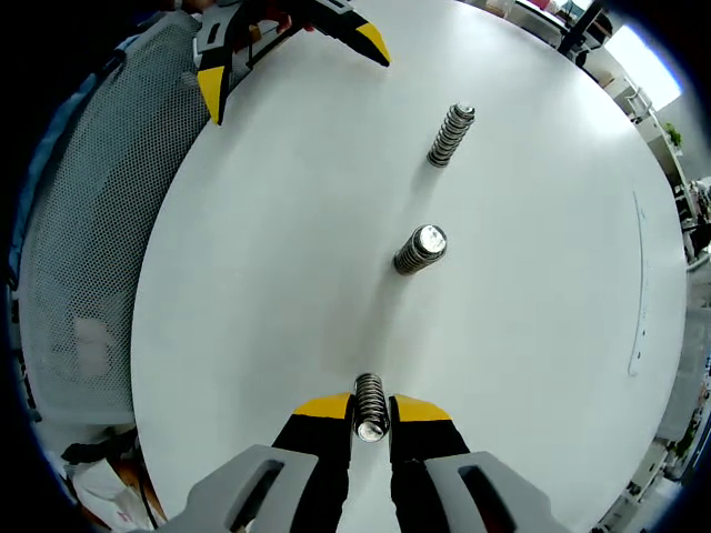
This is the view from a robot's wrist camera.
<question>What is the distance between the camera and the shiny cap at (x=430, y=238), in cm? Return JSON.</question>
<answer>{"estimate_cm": 9.2}</answer>
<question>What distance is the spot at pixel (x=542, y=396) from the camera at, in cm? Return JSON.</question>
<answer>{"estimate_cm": 14.5}</answer>
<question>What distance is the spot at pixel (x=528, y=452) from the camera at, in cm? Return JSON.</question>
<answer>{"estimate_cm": 14.0}</answer>
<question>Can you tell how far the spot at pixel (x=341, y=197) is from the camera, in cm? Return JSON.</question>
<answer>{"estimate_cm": 15.3}</answer>
